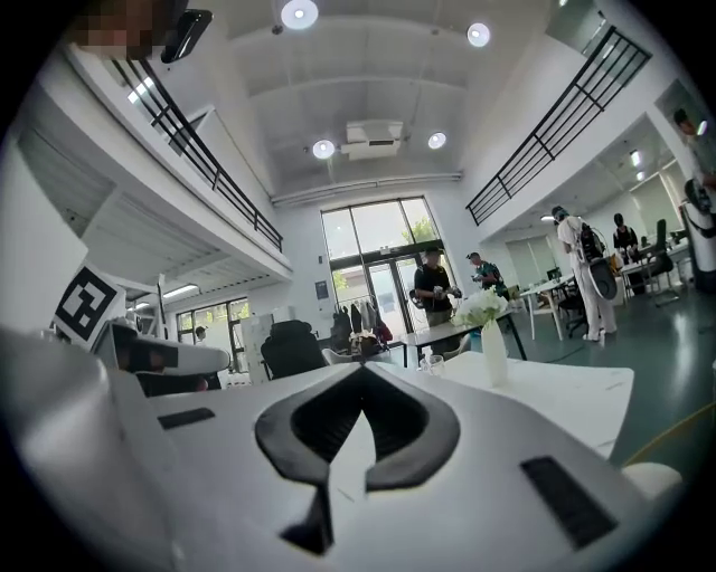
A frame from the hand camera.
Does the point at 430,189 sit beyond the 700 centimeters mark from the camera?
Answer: No.
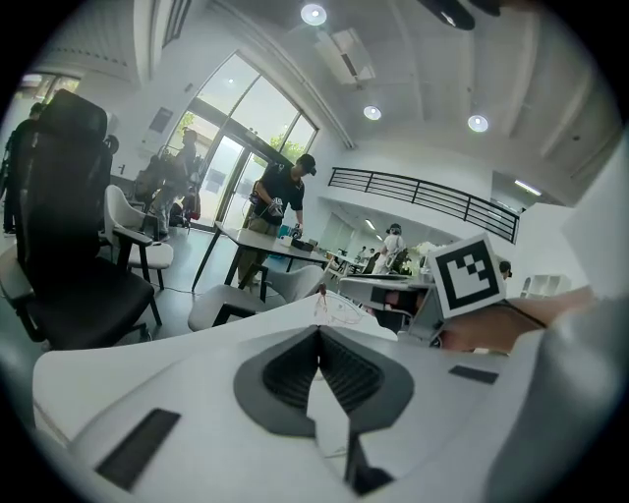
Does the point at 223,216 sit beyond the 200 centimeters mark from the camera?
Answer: Yes.
